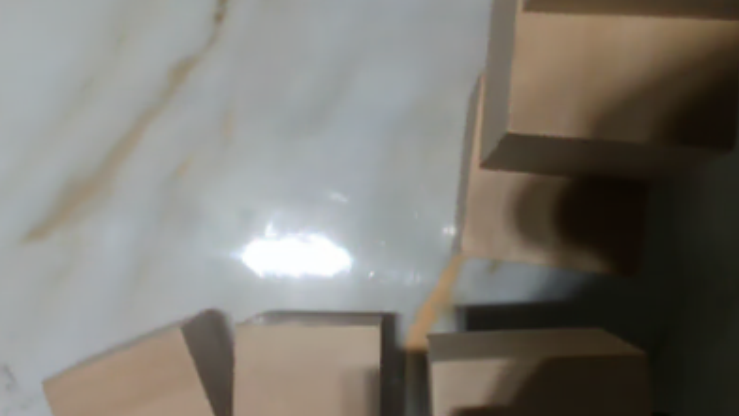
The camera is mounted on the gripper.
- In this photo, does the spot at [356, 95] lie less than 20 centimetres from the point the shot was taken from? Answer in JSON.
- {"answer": false}
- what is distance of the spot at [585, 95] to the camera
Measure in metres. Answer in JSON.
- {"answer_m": 0.216}
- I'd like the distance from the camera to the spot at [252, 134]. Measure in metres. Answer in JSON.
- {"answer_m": 0.336}
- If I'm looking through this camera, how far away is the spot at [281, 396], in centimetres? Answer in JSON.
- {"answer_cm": 28.5}
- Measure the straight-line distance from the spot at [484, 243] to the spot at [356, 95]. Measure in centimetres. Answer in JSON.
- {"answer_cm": 9.3}
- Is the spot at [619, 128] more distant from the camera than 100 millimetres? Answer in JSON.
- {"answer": true}
